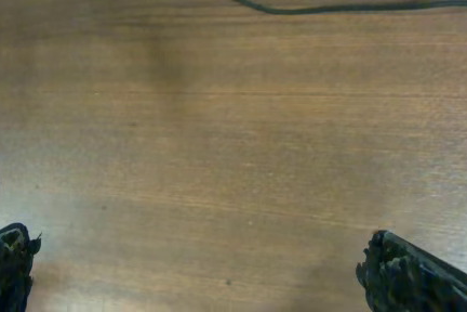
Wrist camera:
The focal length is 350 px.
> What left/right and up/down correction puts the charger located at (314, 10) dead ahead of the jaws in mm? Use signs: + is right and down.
(+102, -26)
